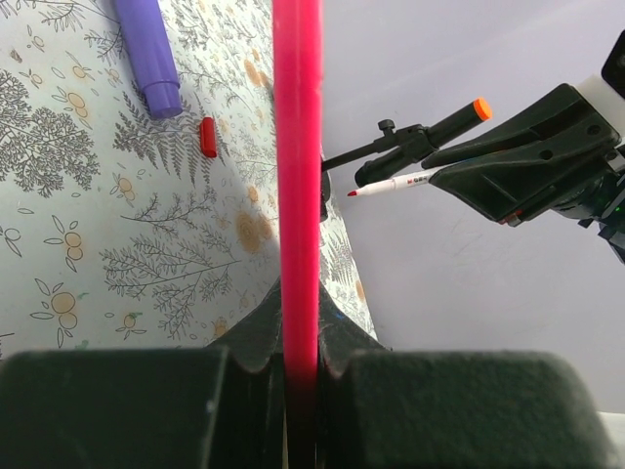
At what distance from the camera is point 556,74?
65.2 cm

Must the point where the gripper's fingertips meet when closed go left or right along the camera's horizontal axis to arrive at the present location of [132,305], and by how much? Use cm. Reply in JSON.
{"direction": "left", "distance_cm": 10.7}

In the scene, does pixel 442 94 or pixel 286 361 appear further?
pixel 442 94

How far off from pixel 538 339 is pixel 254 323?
73.0 centimetres

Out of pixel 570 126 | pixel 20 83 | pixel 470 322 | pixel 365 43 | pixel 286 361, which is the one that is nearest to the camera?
pixel 286 361

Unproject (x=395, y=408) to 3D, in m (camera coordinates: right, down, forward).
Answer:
(0.008, 0.014, 0.032)

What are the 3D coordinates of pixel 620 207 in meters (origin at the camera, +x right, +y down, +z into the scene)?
(0.281, -0.027, 0.337)

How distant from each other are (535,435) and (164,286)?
0.266 meters

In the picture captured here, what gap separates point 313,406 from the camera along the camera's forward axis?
0.256ft

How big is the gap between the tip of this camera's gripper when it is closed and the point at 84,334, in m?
0.134

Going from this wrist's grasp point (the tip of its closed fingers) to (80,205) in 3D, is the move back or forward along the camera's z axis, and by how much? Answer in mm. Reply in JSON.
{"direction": "forward", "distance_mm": 76}

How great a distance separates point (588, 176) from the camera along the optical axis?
0.921ft

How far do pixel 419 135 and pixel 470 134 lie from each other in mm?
194

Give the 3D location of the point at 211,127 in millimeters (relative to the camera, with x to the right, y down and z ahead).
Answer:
(-91, -108, 373)

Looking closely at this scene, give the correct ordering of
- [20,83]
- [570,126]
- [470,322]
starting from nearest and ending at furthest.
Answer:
[20,83] → [570,126] → [470,322]

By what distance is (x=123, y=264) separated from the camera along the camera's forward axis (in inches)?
9.51

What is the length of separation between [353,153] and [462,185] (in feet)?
1.094

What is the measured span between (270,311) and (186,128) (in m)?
0.289

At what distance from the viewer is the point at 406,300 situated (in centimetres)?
74.9

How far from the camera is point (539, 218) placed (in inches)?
26.06

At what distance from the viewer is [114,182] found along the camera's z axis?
0.254 meters

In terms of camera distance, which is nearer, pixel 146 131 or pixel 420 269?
pixel 146 131

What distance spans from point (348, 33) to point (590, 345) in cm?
73.6

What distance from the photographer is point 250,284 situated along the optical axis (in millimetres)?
373

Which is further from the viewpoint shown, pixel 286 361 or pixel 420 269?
pixel 420 269

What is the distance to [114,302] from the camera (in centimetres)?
22.8

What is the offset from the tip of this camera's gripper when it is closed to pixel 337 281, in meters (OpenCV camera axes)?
(0.053, 0.052, 0.464)
